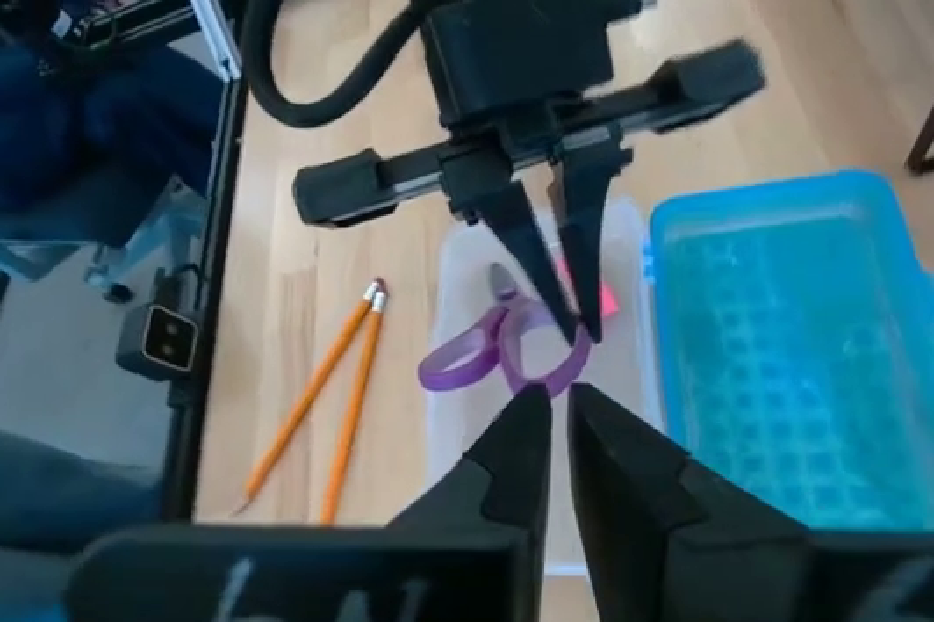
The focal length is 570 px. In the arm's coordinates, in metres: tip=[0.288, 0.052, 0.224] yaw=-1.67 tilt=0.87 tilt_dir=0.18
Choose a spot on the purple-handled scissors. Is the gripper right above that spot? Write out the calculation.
Purple-handled scissors: pixel (488, 343)
Where the gripper would land: (654, 535)
Offset right in the image ~ -0.052 m
Offset up in the image ~ 0.066 m
Image right, in the arm's axes = (cos(yaw), sin(yaw)) = (cos(-1.67), sin(-1.67)) = (-0.099, -0.995)
Image up, in the arm's axes = (-sin(yaw), cos(yaw)) = (0.995, -0.099)
Move = offset right * image right + offset up * image up = -0.052 * (-0.099, -0.995) + 0.066 * (0.995, -0.099) = (0.071, 0.045) m
Target = tip + move = (0.288, 0.052) + (0.071, 0.045) = (0.359, 0.097) m
Length of the move = sqrt(0.071**2 + 0.045**2) = 0.084 m
Lined up (within 0.02 m)? 0.084 >= 0.02, so no
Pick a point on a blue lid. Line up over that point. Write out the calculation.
Blue lid: pixel (820, 394)
Where the gripper would land: (654, 535)
Offset right in the image ~ 0.098 m
Offset up in the image ~ 0.069 m
Image right, in the arm's axes = (cos(yaw), sin(yaw)) = (cos(-1.67), sin(-1.67)) = (-0.099, -0.995)
Image up, in the arm's axes = (-sin(yaw), cos(yaw)) = (0.995, -0.099)
Move = offset right * image right + offset up * image up = 0.098 * (-0.099, -0.995) + 0.069 * (0.995, -0.099) = (0.059, -0.104) m
Target = tip + move = (0.288, 0.052) + (0.059, -0.104) = (0.347, -0.052) m
Length of the move = sqrt(0.059**2 + (-0.104)**2) = 0.120 m
Lined up before the move (within 0.02 m)? 0.120 >= 0.02, so no
